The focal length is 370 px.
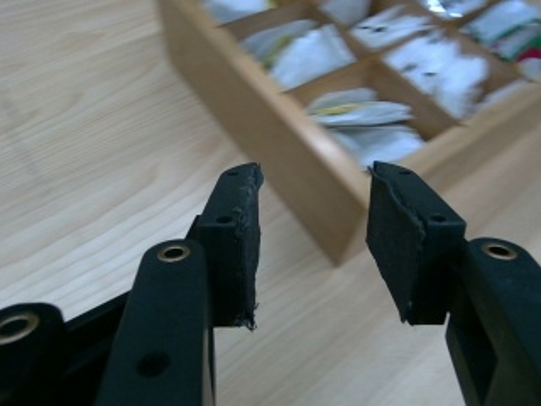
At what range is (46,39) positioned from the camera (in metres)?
0.327

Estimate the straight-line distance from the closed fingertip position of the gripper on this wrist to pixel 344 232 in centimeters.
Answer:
8.8

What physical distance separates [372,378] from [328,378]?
0.024 metres

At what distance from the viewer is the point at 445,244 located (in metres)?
0.072

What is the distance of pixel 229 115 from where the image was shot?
0.844 feet

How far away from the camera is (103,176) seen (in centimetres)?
25.1

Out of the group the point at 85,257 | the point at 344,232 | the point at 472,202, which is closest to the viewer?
the point at 344,232

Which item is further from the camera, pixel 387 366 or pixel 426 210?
pixel 387 366

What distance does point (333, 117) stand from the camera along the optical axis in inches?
7.74

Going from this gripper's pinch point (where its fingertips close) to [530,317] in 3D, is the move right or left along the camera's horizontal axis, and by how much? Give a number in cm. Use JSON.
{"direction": "right", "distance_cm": 2.2}

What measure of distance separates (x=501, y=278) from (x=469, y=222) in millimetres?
211

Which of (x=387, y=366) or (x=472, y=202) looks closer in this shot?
(x=387, y=366)

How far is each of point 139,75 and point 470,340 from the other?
311 mm

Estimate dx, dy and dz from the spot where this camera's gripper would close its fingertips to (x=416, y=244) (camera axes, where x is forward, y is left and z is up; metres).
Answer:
(-0.040, -0.013, -0.006)

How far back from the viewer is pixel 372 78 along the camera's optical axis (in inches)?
9.00

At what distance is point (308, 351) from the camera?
200 mm

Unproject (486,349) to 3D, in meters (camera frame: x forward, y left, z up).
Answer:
(0.063, -0.038, -0.026)

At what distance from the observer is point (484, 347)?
63 mm

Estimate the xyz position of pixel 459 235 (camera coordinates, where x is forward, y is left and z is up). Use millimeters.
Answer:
(71, -38, -7)

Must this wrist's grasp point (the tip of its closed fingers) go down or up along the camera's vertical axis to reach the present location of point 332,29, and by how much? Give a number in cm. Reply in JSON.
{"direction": "up", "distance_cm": 11.5}

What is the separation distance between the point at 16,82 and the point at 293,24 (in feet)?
0.731

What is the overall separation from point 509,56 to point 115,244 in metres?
0.288

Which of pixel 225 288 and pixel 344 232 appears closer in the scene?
pixel 225 288

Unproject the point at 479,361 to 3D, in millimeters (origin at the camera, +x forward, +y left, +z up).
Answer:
(61, -36, -28)

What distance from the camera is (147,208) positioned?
23.8 cm

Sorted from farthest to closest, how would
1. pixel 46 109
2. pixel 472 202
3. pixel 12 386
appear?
pixel 46 109 → pixel 472 202 → pixel 12 386
